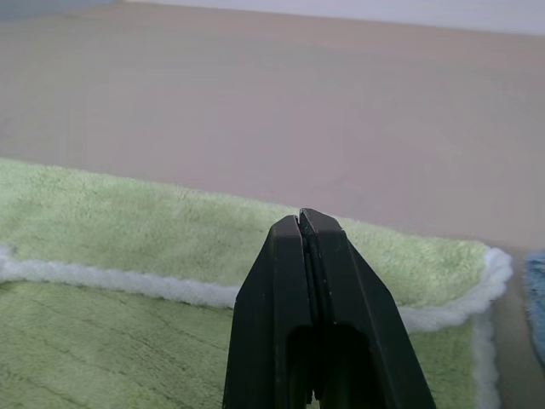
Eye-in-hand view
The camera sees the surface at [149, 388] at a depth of 10.5cm.
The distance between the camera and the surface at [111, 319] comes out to 12.5cm.
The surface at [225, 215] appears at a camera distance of 16.8cm.
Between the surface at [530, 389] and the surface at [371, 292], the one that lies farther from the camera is the surface at [530, 389].
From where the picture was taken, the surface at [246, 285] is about 6.8cm away.
